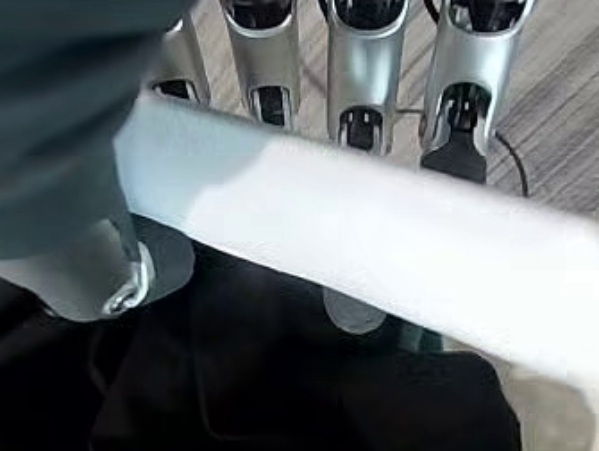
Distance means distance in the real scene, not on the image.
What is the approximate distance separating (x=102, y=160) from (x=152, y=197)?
1.3cm

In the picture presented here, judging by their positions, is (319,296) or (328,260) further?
(319,296)

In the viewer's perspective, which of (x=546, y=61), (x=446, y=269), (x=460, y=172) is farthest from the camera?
(x=546, y=61)

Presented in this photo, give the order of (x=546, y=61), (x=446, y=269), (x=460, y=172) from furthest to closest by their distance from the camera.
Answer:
(x=546, y=61) > (x=460, y=172) > (x=446, y=269)

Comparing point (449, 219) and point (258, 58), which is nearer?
point (449, 219)

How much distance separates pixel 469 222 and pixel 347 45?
0.215 ft

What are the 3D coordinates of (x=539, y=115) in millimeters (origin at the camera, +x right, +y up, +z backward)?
(281, 128, -670)

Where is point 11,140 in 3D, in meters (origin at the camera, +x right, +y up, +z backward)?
(-0.031, 0.009, -0.063)

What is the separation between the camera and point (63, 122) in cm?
6.5

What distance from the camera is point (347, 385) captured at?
134 millimetres

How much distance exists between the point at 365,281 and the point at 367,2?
0.181 ft

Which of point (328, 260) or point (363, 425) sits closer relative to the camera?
point (328, 260)

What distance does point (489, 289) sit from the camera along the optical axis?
0.250 ft

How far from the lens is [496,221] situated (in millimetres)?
79

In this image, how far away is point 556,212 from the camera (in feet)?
0.272

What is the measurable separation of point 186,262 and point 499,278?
0.167ft

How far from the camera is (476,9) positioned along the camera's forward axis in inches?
4.47

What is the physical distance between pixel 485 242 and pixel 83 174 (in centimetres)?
5.4

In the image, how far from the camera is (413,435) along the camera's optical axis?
0.134 meters

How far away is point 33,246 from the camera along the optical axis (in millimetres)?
78

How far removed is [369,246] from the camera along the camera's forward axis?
0.076 metres

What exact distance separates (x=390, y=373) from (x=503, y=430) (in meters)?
0.033

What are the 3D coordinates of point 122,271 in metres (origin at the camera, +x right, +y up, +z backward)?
(-0.028, -0.007, -0.089)
